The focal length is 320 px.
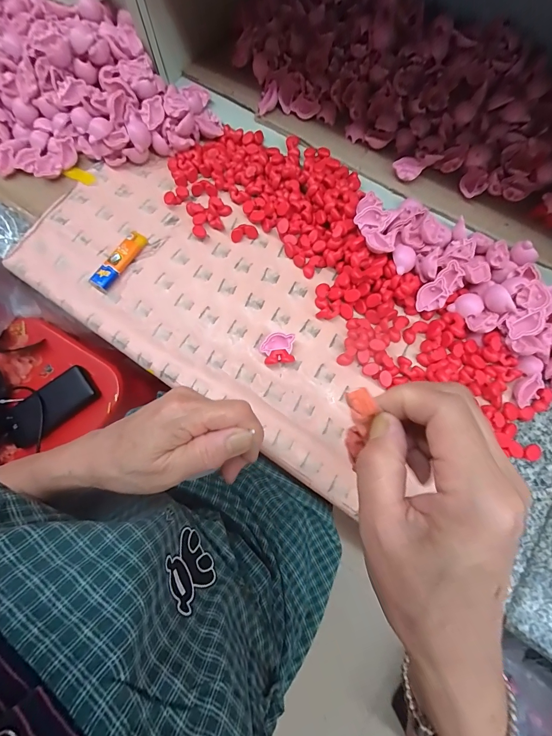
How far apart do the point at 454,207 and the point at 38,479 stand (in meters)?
0.503

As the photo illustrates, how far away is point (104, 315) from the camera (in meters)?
0.367

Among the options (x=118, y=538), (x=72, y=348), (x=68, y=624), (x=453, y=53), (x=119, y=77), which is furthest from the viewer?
(x=72, y=348)

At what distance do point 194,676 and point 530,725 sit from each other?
1.227 m

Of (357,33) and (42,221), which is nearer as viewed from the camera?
(42,221)

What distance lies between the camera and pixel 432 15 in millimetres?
445

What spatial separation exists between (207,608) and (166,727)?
75 millimetres

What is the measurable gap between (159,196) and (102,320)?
17.3 cm

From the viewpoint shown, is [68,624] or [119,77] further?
[119,77]

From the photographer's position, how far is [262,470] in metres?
0.395

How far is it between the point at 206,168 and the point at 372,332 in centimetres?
29.0

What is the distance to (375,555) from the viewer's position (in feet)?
0.481

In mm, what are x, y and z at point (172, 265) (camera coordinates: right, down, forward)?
(-122, -121, 380)

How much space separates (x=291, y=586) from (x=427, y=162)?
0.532 metres

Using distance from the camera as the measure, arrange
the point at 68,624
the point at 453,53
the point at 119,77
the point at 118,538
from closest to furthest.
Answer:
the point at 68,624 → the point at 118,538 → the point at 119,77 → the point at 453,53

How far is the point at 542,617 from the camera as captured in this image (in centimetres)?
29.1

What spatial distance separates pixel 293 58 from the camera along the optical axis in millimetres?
437

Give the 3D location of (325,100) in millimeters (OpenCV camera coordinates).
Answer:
(65, -352, 423)

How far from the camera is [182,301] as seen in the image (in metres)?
0.367

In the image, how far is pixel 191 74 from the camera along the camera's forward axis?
45.2 centimetres

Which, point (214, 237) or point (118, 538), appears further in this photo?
point (214, 237)

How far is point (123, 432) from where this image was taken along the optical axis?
0.707ft

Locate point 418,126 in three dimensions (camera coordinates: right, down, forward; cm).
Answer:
(17.9, -30.5, 40.6)
